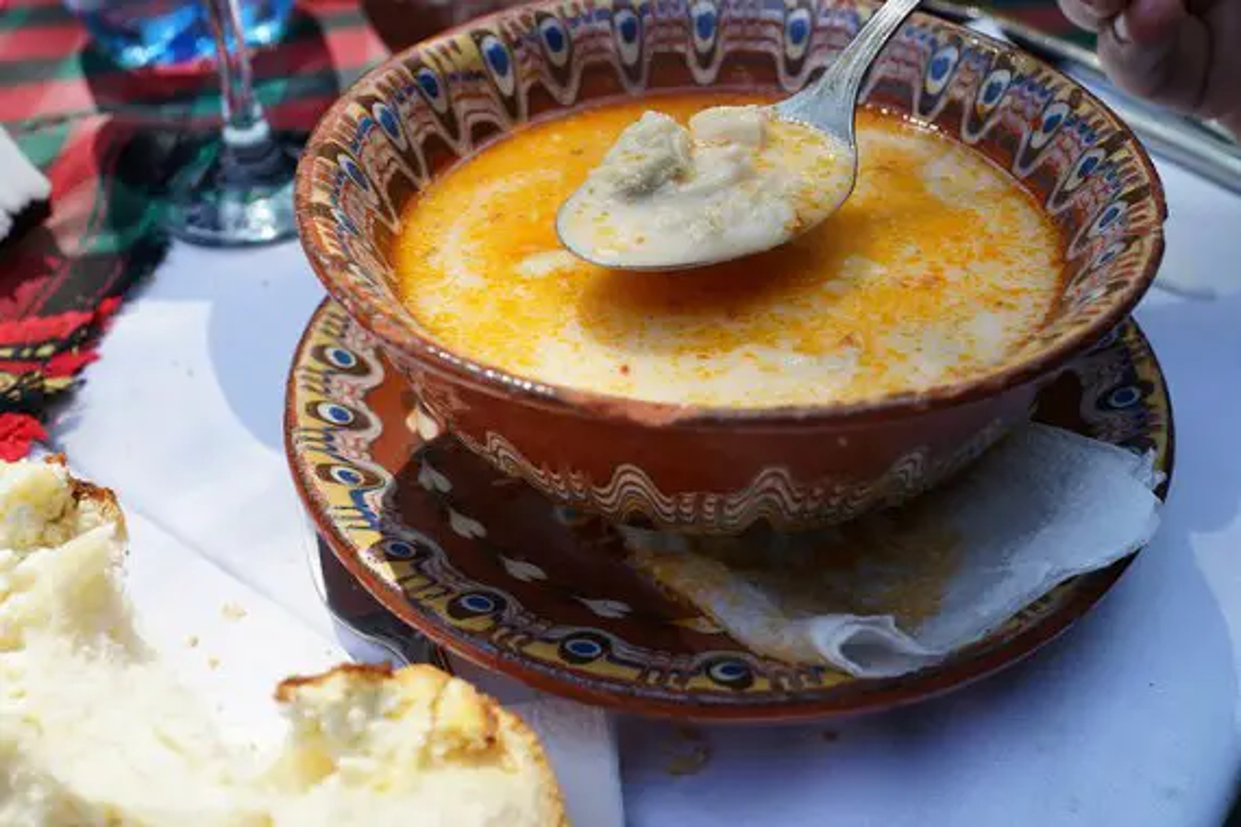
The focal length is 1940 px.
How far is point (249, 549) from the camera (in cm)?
41.1
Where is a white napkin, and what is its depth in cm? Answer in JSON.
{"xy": [924, 560], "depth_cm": 38.4}
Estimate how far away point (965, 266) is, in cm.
43.2
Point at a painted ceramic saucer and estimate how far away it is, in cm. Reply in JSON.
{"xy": [580, 571], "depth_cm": 39.3}
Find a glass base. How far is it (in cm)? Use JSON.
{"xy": [236, 194], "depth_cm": 52.9}
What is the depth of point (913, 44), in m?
0.49
